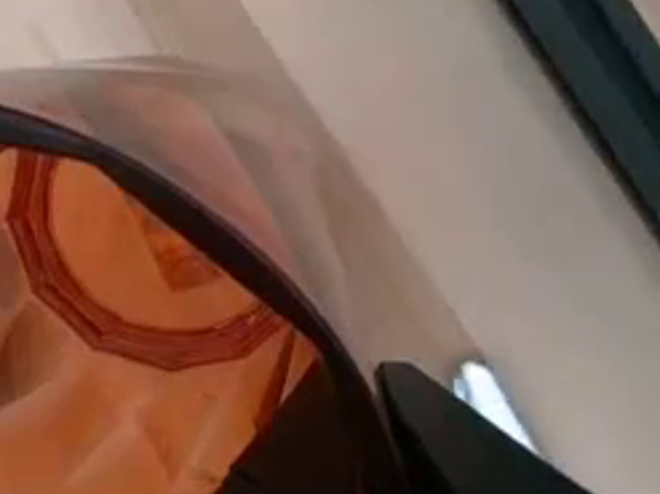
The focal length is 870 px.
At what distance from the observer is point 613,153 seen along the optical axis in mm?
218

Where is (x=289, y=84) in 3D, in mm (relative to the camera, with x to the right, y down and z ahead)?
(-11, -41, 220)

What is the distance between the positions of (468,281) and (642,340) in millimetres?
46

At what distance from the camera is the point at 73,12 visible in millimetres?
219

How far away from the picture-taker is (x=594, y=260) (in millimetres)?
224

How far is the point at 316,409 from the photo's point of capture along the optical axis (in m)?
0.09

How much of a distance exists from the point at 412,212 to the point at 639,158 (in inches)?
2.17

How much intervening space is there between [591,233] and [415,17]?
0.231ft

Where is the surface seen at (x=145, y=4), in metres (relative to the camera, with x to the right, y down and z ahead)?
(-0.048, -0.062, 0.219)

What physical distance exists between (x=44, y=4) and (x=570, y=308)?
15.6 cm

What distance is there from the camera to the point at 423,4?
21.8 centimetres

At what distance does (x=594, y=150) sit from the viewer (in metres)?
0.22

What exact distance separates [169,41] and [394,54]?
57 millimetres

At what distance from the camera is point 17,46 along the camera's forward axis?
220mm

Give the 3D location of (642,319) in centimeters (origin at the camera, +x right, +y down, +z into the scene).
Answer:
(7.9, 1.8, 22.5)

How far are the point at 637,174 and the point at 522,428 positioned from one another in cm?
7.0

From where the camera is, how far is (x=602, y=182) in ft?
0.73

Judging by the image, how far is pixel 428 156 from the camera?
0.727ft
